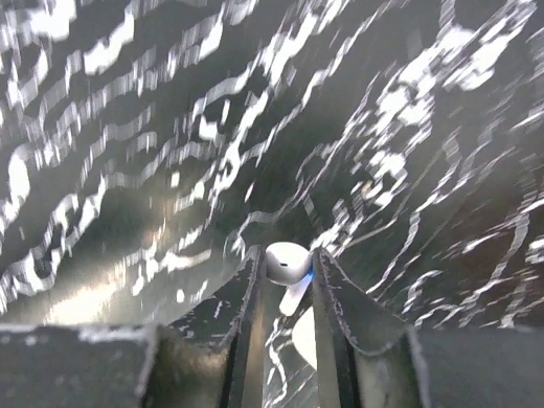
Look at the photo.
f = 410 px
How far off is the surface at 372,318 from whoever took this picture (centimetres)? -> 8.2
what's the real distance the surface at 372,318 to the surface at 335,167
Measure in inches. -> 9.9
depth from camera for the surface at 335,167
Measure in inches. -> 12.8
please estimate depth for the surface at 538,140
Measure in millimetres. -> 328
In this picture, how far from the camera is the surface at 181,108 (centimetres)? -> 33.4
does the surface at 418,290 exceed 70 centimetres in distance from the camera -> No
